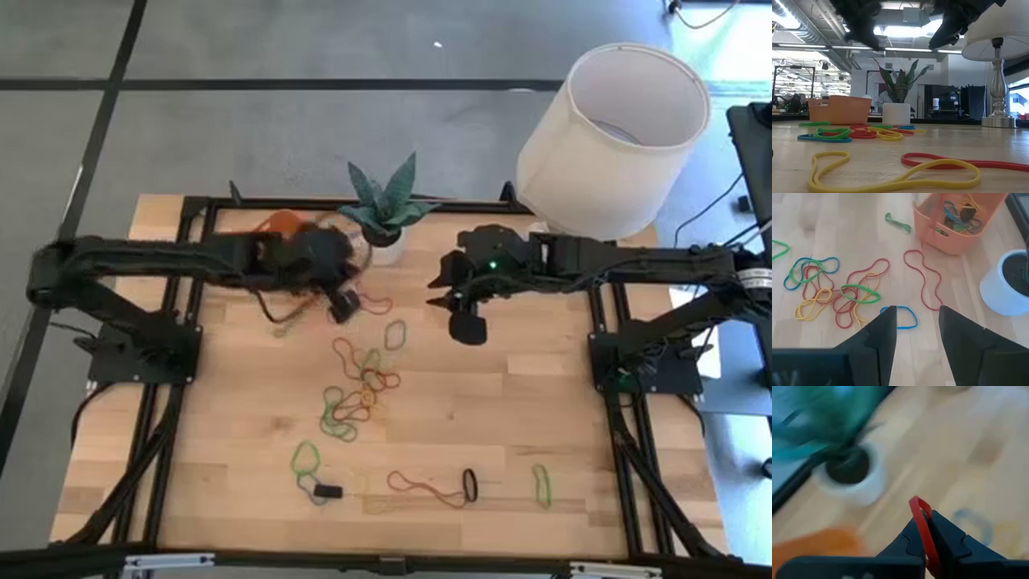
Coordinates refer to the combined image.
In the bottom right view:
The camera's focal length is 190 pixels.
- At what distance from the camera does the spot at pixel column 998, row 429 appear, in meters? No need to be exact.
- 0.39 meters.
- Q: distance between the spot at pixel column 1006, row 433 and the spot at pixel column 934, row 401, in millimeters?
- 175 millimeters.
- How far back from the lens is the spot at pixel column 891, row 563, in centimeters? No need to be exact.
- 3 centimeters.
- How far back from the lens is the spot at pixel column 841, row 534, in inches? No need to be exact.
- 10 inches.
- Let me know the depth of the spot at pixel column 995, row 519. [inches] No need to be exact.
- 12 inches.
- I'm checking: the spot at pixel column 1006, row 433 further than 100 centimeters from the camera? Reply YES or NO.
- NO.
